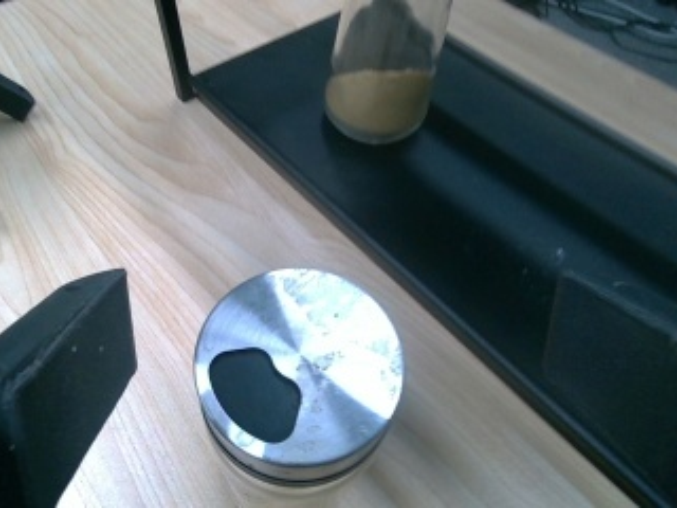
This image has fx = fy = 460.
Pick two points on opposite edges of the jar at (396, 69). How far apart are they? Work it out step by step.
Real span ≈ 6.5 cm
Edges: (332, 57), (431, 76)
Apparent span = √((431 - 332)² + (76 - 57)²) = 101 px
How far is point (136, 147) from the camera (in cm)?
32.8
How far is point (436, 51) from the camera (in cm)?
28.5
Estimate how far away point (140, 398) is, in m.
0.22
